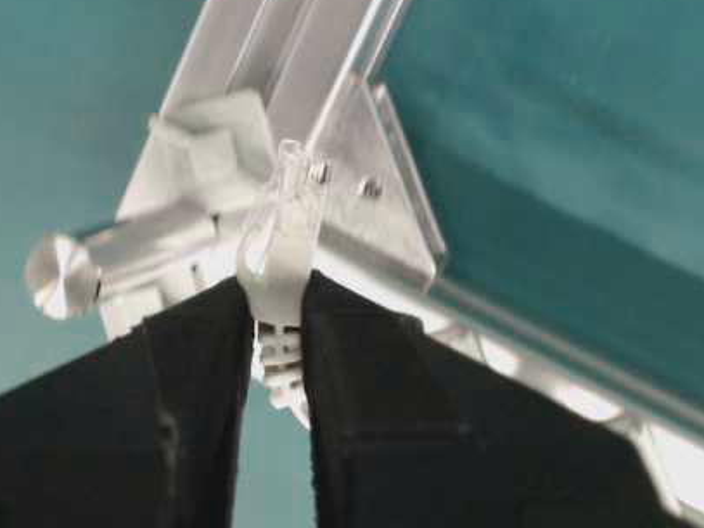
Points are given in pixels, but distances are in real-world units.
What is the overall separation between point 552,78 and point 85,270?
0.334 feet

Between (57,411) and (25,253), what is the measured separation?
170mm

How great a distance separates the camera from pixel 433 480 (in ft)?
0.271

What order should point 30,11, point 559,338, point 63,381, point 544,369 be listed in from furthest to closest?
point 30,11
point 559,338
point 544,369
point 63,381

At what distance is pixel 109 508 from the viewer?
75 millimetres

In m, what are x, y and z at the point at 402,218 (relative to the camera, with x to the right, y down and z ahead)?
(0.009, -0.008, 0.206)

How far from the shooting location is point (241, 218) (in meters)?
0.207

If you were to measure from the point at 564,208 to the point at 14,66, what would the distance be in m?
0.124

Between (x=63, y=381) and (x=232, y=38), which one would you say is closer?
(x=63, y=381)

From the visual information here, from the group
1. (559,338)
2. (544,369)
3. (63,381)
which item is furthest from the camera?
(559,338)

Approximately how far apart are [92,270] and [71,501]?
0.324 feet

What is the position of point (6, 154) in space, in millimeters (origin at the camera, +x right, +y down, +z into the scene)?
(-78, -25, 251)

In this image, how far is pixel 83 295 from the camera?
0.555 feet

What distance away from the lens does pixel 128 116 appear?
9.58 inches

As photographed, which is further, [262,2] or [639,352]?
[639,352]

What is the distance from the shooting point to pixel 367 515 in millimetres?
78

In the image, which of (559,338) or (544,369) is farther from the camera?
(559,338)

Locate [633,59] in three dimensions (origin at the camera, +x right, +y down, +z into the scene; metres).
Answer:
(0.054, -0.039, 0.218)

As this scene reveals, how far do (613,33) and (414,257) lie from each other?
0.058 m

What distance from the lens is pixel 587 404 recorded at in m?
0.198

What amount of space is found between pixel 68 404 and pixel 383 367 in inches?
1.20

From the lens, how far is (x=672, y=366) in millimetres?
223

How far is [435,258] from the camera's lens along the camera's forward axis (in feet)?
0.725
